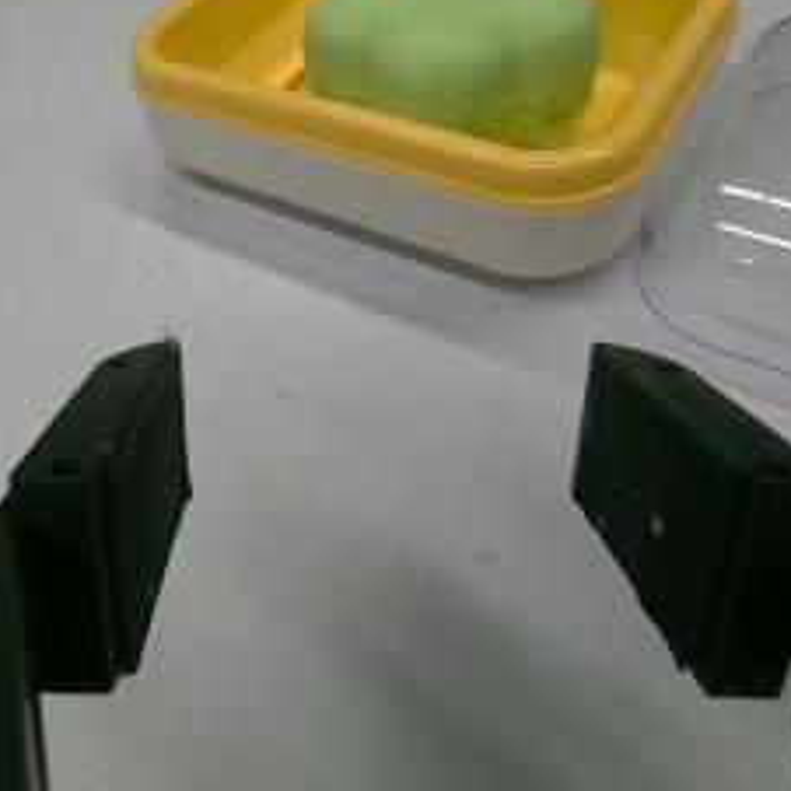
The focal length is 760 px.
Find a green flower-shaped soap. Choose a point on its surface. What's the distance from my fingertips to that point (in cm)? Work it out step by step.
Where the fingertips would meet: at (377, 415), depth ≈ 11.2 cm
Green flower-shaped soap: at (456, 36), depth ≈ 15.3 cm
Forward = object depth - fingertip depth = 15.3 - 11.2 = 4.1 cm
Right of the fingertips ≈ 1.9 cm
Down from the fingertips ≈ -7.4 cm
Straight-line distance = √(forward² + right² + down²) = √(4.1² + 1.9² + (-7.4)²) = 8.7 cm
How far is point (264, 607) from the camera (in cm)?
13.4
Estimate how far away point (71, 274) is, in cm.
19.6
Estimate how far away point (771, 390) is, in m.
0.14
